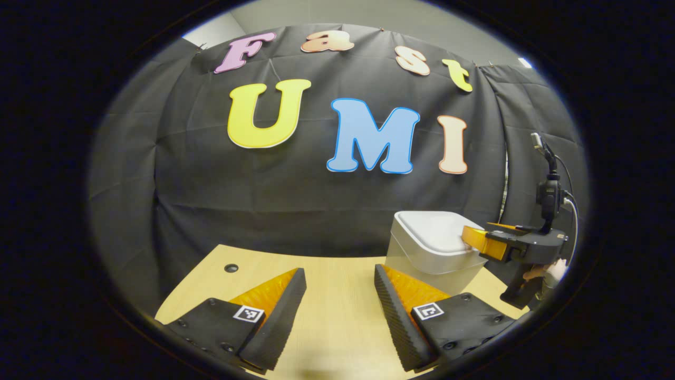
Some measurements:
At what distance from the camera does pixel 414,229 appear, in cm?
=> 31.4
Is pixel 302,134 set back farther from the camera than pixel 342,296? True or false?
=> True
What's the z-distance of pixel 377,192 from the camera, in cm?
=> 68.9
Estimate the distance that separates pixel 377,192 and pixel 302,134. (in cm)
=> 40.4
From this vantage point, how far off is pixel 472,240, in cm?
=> 20.9
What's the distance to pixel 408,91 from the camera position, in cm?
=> 62.4
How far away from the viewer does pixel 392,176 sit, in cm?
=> 68.4
